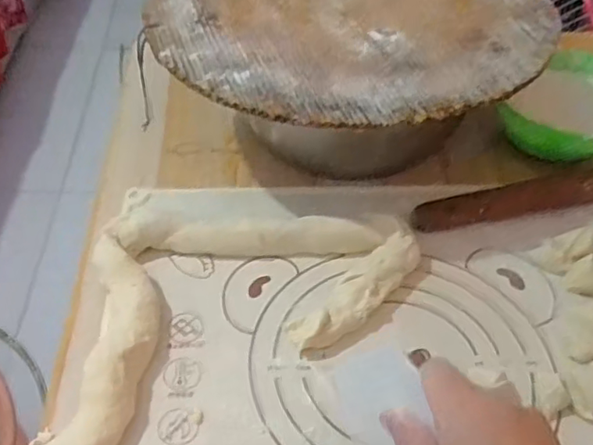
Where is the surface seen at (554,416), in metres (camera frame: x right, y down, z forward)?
(0.188, 0.144, 0.427)

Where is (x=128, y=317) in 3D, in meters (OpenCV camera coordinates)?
(-0.131, 0.074, 0.438)

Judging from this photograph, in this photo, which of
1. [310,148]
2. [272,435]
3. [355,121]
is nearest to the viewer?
[272,435]

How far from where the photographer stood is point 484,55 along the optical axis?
1.717 ft

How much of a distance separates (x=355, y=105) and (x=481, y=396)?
0.251m

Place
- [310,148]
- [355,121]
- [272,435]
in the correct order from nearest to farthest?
[272,435] → [355,121] → [310,148]

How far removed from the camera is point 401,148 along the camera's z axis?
60.7 cm

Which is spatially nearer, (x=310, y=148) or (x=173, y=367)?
(x=173, y=367)

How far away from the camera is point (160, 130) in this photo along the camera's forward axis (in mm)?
627

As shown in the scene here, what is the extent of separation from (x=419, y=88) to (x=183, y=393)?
29.6cm

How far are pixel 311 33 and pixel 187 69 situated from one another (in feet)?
0.379

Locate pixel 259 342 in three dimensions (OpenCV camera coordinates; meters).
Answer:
(-0.030, 0.097, 0.454)

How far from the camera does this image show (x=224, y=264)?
0.519 m

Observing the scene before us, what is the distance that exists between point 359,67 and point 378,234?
0.447ft

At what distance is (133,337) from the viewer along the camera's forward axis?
1.397 feet

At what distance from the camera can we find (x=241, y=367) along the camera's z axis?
438 mm

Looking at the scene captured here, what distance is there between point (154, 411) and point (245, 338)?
0.303 ft

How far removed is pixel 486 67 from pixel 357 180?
0.156 metres

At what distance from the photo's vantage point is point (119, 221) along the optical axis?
50.5cm

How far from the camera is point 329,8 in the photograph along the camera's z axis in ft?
1.870

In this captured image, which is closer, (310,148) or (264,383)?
(264,383)

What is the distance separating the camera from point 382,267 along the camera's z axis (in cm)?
48.6
